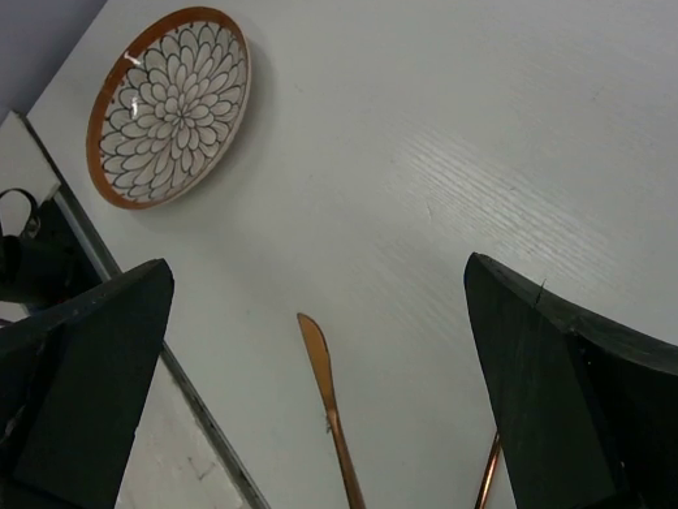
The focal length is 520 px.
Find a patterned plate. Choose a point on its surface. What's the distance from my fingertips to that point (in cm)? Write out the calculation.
Where the fingertips would meet: pixel (317, 269), depth ~ 14.9 cm
Patterned plate: pixel (169, 107), depth ~ 50.7 cm
Ahead = object depth - fingertip depth = 50.7 - 14.9 = 35.8 cm
Right of the fingertips ~ -15.9 cm
Down from the fingertips ~ -11.4 cm
Straight-line distance = sqrt(ahead**2 + right**2 + down**2) = sqrt(35.8**2 + (-15.9)**2 + (-11.4)**2) = 40.8 cm
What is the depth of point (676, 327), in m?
0.263
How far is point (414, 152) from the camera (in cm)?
36.7
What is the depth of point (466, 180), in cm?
34.2
